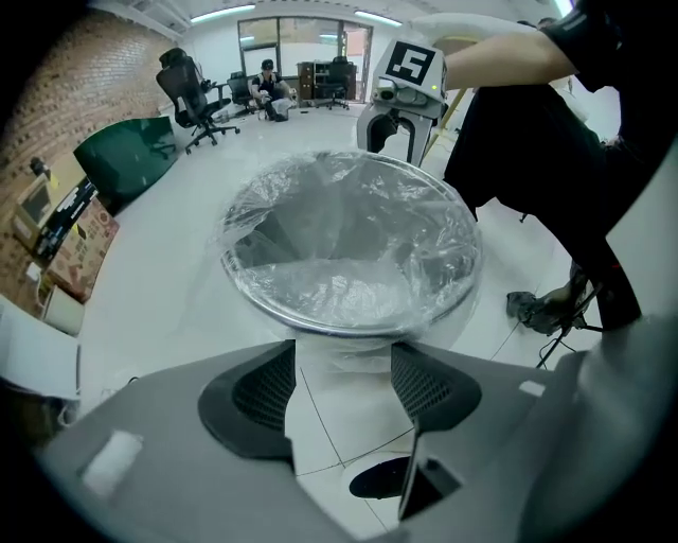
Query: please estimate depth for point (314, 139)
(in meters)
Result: about 1.12 m
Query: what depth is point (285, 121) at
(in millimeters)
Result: about 1608 mm
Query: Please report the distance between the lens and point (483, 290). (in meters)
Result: about 0.44 m
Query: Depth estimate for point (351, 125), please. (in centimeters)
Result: about 151 cm
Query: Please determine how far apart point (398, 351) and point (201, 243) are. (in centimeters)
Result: about 68 cm
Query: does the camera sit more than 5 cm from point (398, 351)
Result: yes
